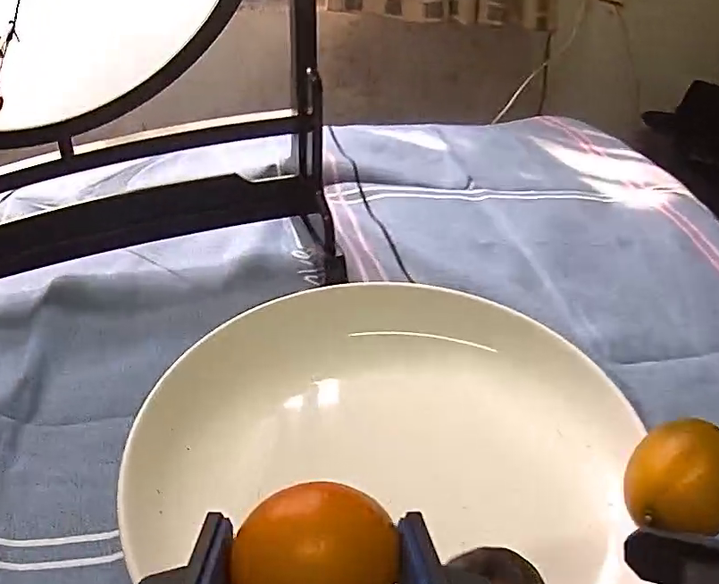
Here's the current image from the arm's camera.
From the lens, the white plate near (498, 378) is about 30.8 cm away.
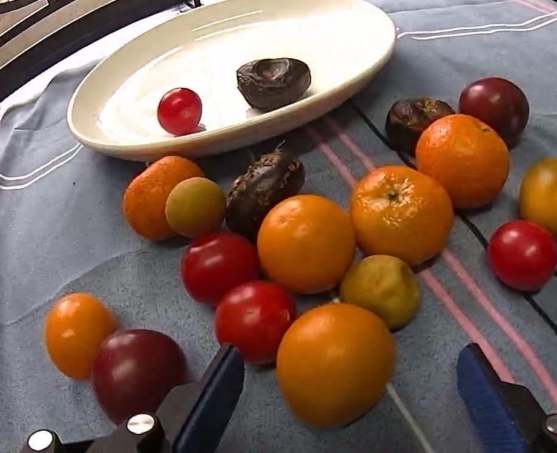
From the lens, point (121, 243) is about 18.8 cm away.
